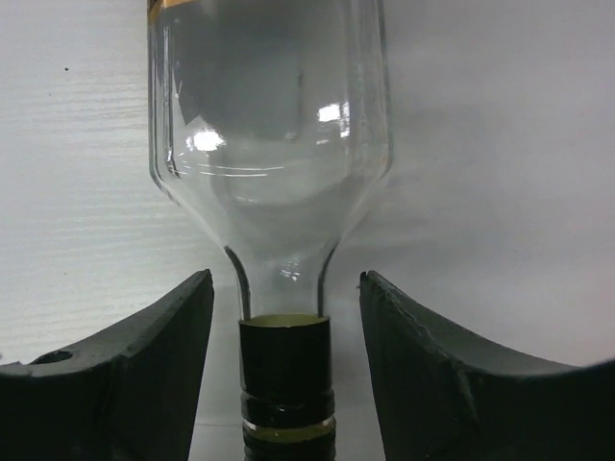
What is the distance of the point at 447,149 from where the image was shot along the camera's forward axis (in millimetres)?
175

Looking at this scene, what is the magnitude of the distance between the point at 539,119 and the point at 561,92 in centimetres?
1.5

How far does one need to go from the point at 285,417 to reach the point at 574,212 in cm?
14.7

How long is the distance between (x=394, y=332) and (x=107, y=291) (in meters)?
0.117

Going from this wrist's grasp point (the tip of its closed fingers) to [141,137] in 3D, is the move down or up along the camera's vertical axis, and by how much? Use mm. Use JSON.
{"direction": "up", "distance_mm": 55}

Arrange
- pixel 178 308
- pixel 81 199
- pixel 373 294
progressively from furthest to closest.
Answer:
pixel 81 199
pixel 373 294
pixel 178 308

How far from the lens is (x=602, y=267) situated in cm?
18.0

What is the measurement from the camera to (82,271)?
161 millimetres

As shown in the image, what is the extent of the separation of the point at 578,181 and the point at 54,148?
0.217 meters

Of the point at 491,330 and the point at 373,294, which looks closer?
the point at 373,294

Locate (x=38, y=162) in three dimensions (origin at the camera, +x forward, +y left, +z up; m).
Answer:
(0.161, 0.108, 0.027)

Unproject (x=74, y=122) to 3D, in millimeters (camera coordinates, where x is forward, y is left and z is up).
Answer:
(163, 94, 44)

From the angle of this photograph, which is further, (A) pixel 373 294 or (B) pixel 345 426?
(B) pixel 345 426

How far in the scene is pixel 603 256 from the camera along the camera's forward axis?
0.180 metres

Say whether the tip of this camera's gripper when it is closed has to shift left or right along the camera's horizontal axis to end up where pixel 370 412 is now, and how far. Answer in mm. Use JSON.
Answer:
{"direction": "right", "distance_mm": 33}

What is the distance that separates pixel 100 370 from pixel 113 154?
0.402 ft

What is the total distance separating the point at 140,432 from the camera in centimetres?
7.7

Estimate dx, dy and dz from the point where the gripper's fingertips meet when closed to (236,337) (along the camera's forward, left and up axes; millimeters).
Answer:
(16, 20, -26)

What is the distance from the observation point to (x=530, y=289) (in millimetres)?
176

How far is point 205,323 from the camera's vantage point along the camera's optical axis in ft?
0.439

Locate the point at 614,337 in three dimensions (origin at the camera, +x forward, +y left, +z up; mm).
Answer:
(179, -129, -45)

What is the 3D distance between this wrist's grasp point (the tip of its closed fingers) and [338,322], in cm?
3.5

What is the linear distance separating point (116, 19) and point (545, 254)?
20.2 centimetres

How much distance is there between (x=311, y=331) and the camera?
117 mm

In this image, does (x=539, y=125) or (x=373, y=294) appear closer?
(x=373, y=294)

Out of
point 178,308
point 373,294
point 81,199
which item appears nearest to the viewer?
point 178,308

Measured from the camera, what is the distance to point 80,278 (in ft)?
0.528
